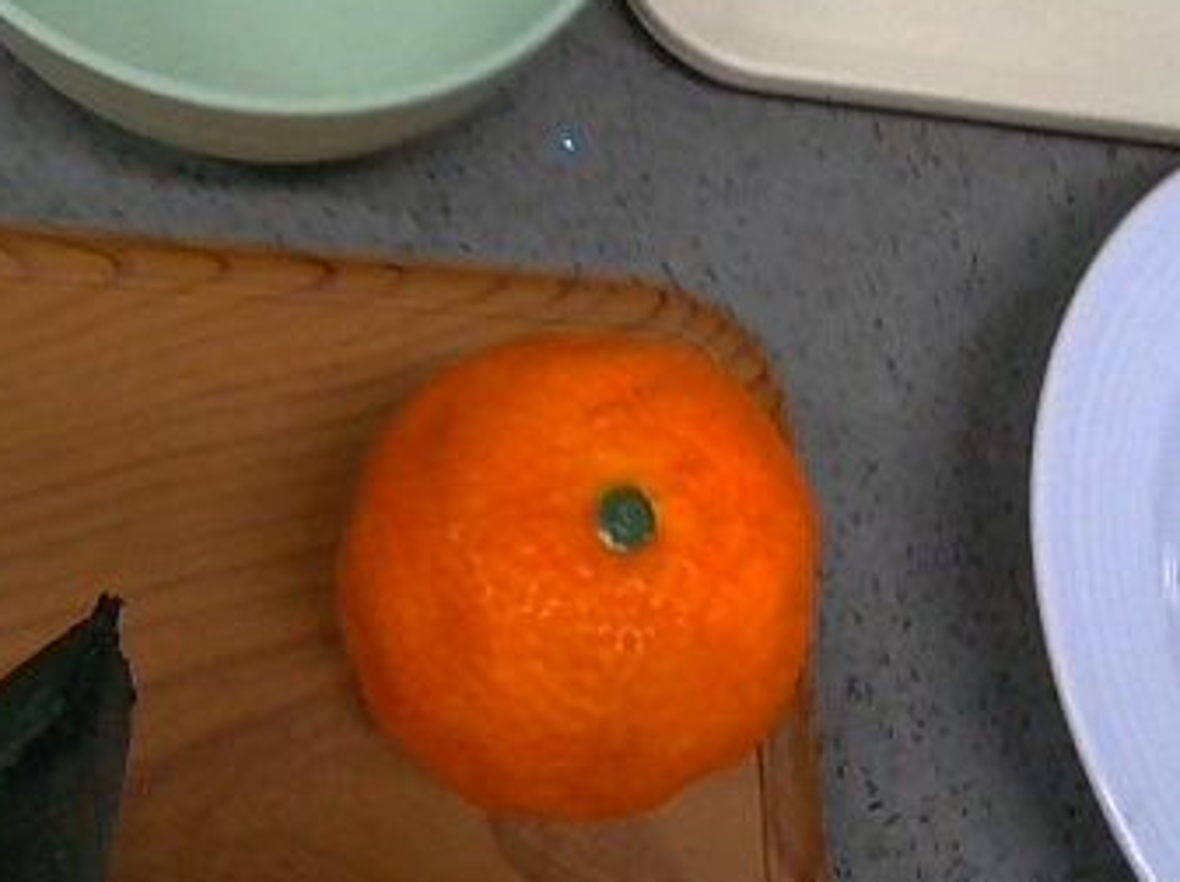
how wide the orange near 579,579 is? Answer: 6.8 cm
